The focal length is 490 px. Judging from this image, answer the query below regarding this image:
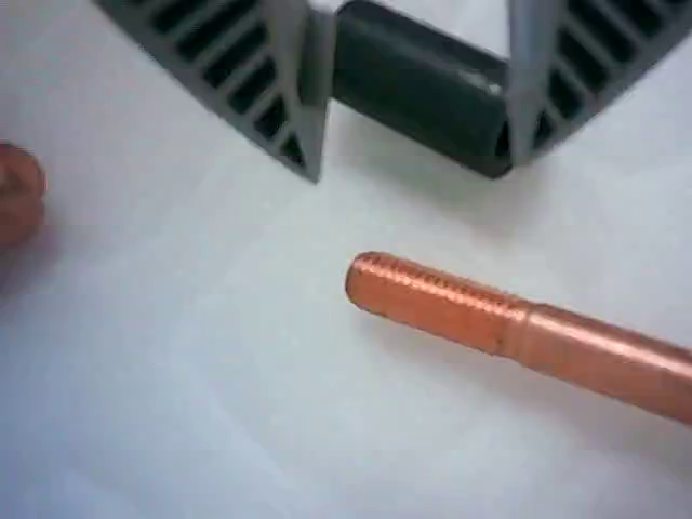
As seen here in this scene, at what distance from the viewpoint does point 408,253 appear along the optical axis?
0.191 meters

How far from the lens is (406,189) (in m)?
0.183

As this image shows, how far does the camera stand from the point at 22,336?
18.6 centimetres

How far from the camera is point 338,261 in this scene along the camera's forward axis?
18.9 centimetres

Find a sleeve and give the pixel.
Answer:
[422, 88]

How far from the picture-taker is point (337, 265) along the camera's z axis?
190mm

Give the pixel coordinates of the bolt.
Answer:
(508, 330)
